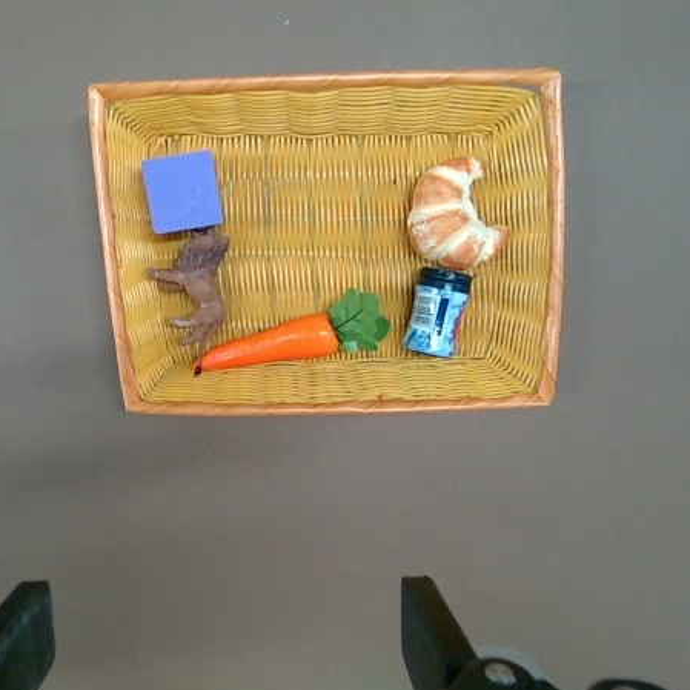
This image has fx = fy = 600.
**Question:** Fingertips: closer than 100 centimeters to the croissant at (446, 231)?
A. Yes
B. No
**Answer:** A

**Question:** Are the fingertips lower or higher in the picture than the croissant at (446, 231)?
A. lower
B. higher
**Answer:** A

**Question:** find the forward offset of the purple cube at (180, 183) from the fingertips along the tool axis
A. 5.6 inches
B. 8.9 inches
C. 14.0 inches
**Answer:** C

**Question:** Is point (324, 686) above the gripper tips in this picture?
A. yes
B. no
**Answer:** B

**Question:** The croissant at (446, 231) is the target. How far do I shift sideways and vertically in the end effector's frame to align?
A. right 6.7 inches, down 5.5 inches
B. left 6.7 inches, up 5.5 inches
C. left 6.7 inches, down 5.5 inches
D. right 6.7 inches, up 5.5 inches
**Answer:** D

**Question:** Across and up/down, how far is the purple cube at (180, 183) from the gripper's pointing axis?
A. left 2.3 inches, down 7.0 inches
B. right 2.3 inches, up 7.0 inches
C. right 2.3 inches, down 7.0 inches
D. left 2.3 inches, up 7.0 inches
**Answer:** D

